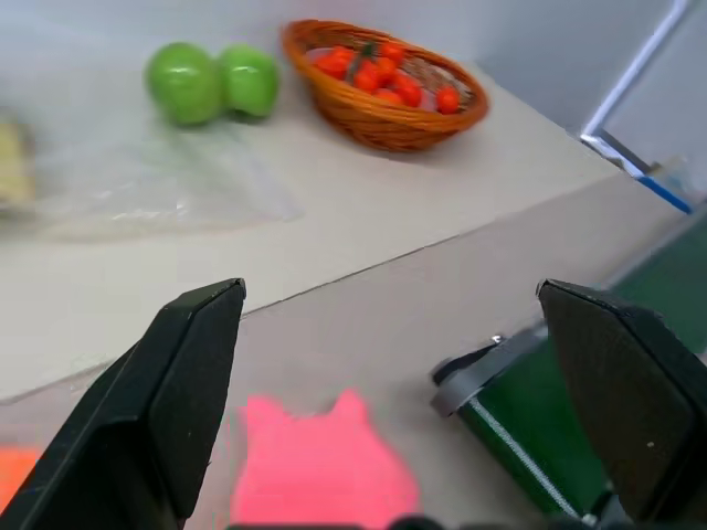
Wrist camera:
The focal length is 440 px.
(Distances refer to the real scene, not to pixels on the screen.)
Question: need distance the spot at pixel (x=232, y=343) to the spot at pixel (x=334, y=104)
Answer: about 41.9 centimetres

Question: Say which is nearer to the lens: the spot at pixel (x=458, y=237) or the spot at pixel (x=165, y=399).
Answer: the spot at pixel (x=165, y=399)

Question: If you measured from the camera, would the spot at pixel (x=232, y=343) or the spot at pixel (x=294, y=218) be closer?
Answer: the spot at pixel (x=232, y=343)

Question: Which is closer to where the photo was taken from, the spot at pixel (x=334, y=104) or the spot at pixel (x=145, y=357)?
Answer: the spot at pixel (x=145, y=357)

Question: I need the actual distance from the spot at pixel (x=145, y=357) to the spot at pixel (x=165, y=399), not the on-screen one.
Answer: about 0.8 centimetres

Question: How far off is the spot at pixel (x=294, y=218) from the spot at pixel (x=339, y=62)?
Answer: about 24.8 centimetres

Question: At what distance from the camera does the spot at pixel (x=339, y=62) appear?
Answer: about 52.5 centimetres

